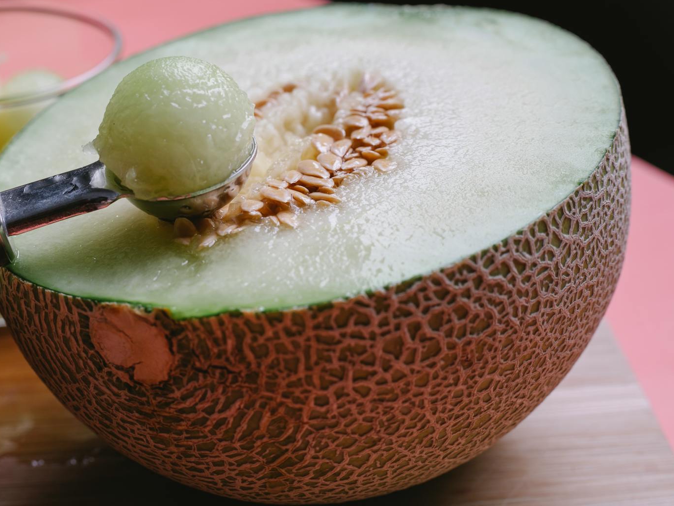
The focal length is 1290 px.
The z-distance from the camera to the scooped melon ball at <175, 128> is 0.235 m.
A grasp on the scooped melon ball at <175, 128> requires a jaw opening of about 0.029 m.
